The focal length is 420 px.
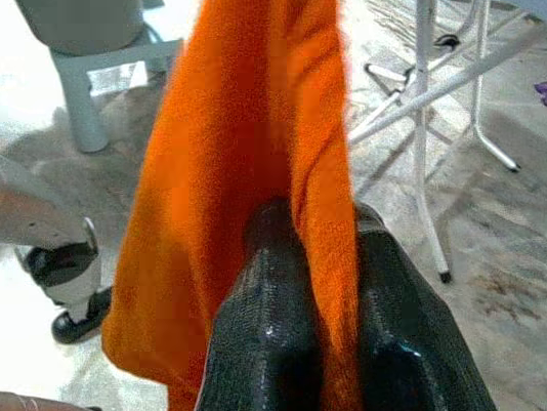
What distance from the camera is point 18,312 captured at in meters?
0.879

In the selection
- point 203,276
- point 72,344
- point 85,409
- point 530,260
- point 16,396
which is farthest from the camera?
point 530,260

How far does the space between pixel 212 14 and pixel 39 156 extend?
115.9 centimetres

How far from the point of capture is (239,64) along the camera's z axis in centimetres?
7.9

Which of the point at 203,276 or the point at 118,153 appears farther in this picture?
the point at 118,153

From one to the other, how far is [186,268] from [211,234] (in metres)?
0.015

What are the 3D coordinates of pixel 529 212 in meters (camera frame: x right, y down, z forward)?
(0.712, 0.020, 1.141)

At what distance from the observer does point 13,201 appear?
1.422 feet

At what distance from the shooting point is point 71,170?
3.480 ft

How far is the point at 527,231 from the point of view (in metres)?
1.107

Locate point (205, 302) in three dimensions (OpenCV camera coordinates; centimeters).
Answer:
(-1.5, 2.1, 9.3)

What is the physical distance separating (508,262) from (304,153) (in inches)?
45.67

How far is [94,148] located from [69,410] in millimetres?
830

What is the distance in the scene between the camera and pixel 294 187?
0.067 meters

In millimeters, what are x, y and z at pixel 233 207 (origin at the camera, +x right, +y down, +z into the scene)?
(-9, 0, 89)

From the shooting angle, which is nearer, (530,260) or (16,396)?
(16,396)

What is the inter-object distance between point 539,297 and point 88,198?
112.8 centimetres

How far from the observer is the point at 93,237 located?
0.587 meters

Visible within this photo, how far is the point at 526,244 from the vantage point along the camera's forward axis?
108.5 cm

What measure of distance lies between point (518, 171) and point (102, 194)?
116.6 centimetres

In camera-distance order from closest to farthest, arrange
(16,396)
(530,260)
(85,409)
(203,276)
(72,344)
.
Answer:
1. (203,276)
2. (16,396)
3. (85,409)
4. (72,344)
5. (530,260)

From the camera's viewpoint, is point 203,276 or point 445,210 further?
point 445,210

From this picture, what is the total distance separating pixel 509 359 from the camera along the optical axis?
0.921 metres
